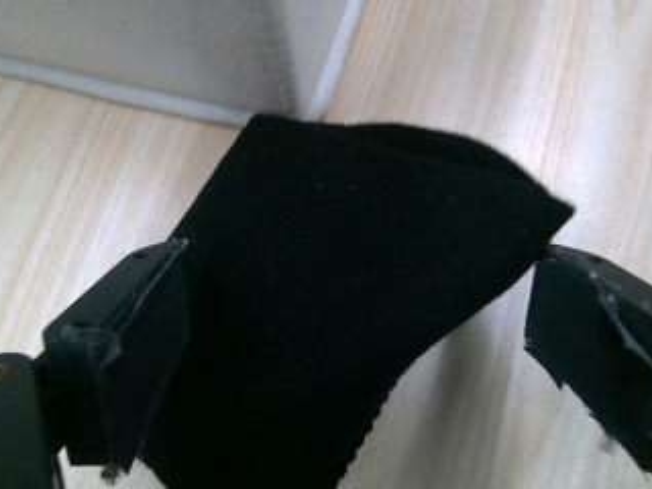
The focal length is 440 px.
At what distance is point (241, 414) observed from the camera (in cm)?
9.9

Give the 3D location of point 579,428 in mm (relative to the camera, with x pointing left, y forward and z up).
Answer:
(-67, 118, -49)

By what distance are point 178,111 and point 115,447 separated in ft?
0.369

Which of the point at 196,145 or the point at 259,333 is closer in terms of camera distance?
the point at 259,333

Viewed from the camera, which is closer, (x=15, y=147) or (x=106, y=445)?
(x=106, y=445)

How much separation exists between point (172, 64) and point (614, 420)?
132mm

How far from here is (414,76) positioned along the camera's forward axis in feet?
0.489

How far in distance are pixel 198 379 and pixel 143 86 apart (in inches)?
3.87

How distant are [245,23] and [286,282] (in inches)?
2.35

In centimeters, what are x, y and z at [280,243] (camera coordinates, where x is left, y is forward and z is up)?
(1.1, 10.8, 0.0)

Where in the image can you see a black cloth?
(347,296)

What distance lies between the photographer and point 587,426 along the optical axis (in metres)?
0.118

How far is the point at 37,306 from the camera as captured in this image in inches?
5.35

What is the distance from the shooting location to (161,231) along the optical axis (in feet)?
0.459

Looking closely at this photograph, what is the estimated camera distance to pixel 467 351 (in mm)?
125

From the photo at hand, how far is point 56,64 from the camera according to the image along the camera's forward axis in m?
0.146

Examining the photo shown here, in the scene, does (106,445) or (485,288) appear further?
(485,288)

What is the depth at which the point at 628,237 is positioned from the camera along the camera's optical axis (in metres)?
0.130
